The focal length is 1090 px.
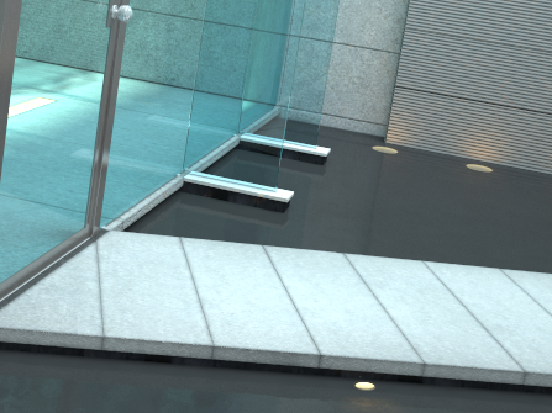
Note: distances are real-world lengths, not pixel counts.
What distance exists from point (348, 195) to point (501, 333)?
5.17 feet

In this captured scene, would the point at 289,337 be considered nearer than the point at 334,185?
Yes

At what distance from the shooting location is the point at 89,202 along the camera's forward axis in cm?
329

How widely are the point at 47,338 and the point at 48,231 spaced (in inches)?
17.6

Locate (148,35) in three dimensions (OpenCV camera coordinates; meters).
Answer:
(-0.41, -0.56, 3.51)

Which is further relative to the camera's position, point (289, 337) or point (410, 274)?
point (410, 274)

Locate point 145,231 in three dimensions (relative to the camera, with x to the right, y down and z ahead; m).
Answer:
(-0.44, 0.08, 3.72)

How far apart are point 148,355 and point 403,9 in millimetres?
3584

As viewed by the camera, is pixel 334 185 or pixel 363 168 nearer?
pixel 334 185

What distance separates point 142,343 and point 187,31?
1589mm

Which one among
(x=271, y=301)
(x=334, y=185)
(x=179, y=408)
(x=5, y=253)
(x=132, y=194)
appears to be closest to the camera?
(x=179, y=408)

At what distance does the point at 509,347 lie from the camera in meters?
3.06

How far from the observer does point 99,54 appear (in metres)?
3.10

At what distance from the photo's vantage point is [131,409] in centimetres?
247

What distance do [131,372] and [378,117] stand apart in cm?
360

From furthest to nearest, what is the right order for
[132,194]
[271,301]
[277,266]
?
[132,194]
[277,266]
[271,301]

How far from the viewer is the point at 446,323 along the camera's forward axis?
315 centimetres

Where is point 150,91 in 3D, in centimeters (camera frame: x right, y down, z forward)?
(-42, -39, 366)

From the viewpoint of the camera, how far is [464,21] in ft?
18.5

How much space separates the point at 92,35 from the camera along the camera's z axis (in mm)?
3007

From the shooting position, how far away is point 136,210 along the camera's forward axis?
3.73 meters

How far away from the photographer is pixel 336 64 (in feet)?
19.7

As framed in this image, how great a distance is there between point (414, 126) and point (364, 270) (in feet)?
7.99
